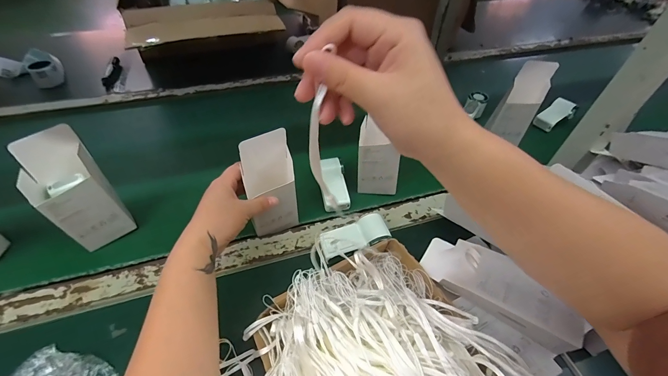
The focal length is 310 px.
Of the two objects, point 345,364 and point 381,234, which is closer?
point 345,364

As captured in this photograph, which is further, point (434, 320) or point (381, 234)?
point (381, 234)

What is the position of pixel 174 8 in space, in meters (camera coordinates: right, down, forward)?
(-0.364, -0.410, 0.699)

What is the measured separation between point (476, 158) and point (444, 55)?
737 millimetres

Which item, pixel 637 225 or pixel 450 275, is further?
pixel 450 275

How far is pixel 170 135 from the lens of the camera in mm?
679

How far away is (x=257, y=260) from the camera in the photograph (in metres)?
0.41

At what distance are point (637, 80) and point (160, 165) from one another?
2.427 feet

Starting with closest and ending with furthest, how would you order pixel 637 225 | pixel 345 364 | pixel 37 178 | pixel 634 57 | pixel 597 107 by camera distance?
pixel 637 225
pixel 345 364
pixel 37 178
pixel 634 57
pixel 597 107

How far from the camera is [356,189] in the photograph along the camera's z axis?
502mm

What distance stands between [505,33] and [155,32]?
1299 mm

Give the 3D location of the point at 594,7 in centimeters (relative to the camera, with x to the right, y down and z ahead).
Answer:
(107.3, -74.1, 126.2)

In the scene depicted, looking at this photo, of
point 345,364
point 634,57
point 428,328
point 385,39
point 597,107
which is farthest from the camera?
point 597,107

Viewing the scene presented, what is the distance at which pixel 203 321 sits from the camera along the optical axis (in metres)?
0.27

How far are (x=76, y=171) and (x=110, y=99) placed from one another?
34.3cm

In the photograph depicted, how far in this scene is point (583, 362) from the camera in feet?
1.11

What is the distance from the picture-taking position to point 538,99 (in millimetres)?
531

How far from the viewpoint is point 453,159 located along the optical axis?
0.669 ft

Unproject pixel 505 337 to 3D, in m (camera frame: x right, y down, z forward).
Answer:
(0.179, 0.155, 0.320)

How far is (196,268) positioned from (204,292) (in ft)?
0.07

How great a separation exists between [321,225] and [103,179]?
0.29m

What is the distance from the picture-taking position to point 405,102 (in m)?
0.18

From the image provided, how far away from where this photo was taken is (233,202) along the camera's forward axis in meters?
0.34
